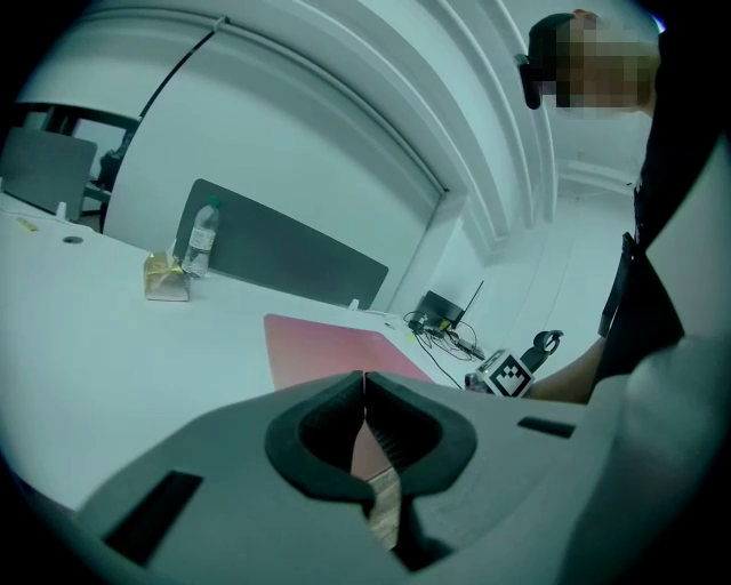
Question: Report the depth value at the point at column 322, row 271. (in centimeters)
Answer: 64.2 cm.

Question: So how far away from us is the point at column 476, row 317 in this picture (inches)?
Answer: 69.0 in.

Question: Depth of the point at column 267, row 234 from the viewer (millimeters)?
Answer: 482 mm.

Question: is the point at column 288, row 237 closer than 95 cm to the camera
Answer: Yes.

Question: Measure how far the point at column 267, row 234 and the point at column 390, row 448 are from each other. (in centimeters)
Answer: 58.0 cm.

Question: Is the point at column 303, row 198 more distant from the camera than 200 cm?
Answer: No.

